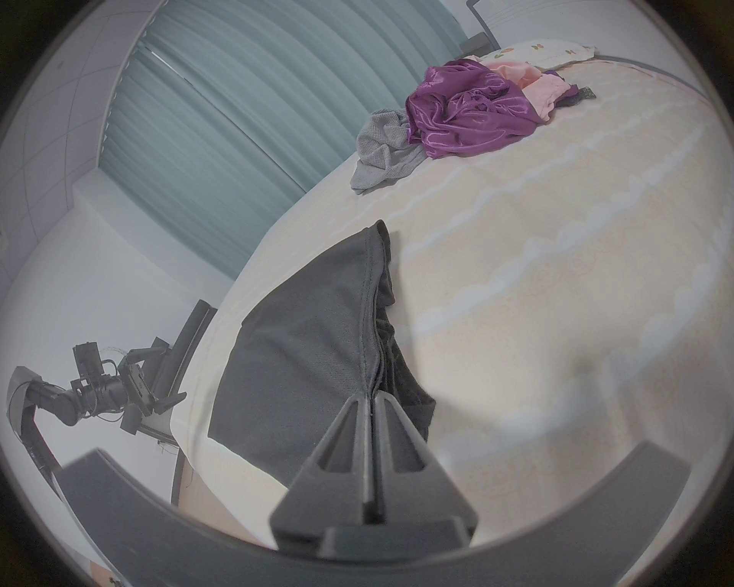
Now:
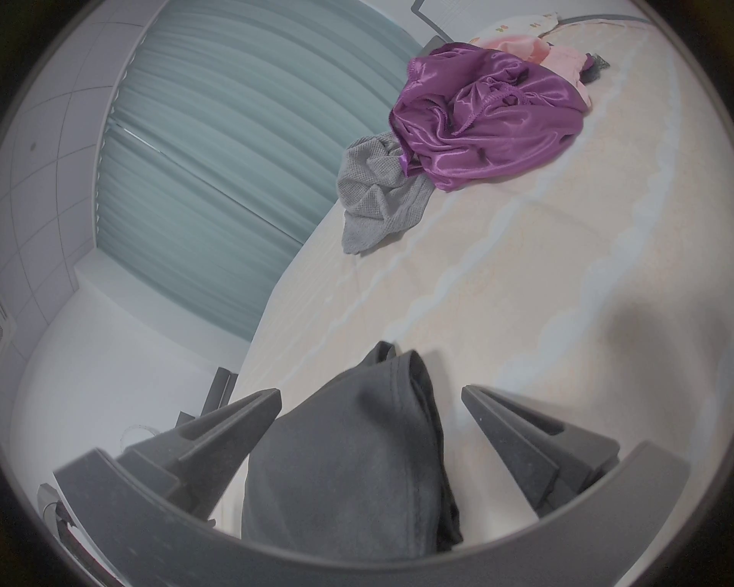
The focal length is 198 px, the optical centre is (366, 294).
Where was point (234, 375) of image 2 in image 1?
[213, 309]
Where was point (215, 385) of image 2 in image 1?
[193, 316]
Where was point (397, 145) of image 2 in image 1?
[407, 120]
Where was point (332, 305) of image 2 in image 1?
[333, 225]
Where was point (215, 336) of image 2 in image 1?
[201, 269]
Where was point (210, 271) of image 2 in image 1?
[208, 203]
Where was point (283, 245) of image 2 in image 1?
[286, 189]
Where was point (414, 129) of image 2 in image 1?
[420, 113]
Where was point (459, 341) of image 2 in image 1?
[411, 226]
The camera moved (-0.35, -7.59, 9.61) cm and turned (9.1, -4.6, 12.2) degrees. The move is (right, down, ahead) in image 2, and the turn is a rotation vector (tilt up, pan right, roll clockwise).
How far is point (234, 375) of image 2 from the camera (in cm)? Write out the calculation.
In image 1: (213, 309)
Lens distortion: too large to triangulate
Depth ~ 195.3 cm
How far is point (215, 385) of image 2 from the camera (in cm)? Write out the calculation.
In image 1: (193, 316)
Lens distortion: too large to triangulate
Depth ~ 172.7 cm
